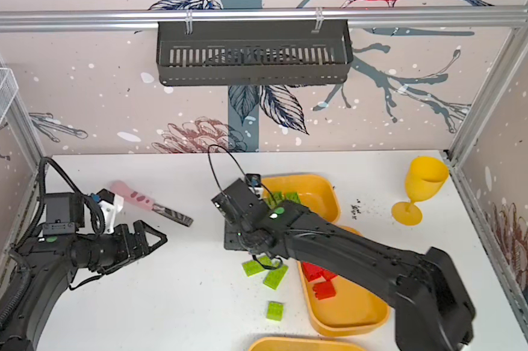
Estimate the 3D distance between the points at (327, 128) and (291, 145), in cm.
11.2
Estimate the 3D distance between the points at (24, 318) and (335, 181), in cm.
89.4
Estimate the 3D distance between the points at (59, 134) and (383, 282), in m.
0.999
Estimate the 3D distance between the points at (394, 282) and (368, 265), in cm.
3.9
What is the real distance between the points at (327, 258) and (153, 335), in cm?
46.8
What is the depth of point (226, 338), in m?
0.902
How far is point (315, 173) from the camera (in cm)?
121.7
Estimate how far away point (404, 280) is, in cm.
52.0
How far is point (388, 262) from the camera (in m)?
0.548
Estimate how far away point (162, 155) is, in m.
1.289
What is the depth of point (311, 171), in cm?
123.5
